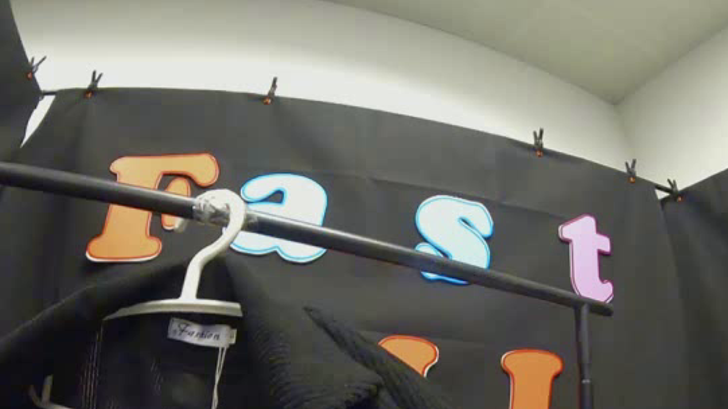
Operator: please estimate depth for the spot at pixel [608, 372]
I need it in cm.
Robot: 86.6 centimeters
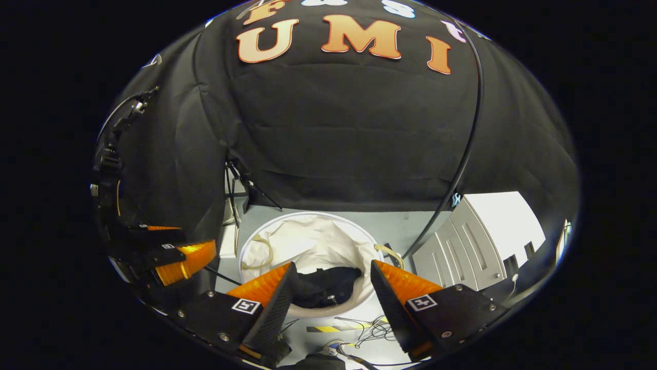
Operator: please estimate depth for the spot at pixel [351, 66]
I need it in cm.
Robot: 52.9 centimeters
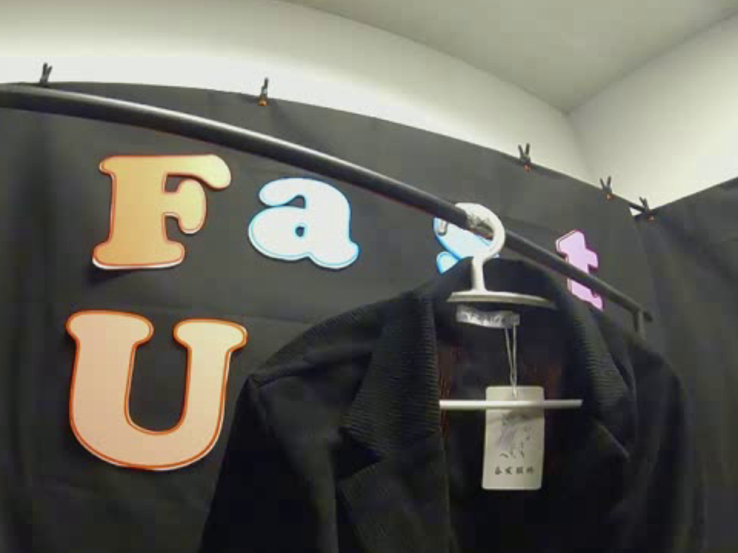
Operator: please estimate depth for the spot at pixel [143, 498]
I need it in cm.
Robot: 74.6 centimeters
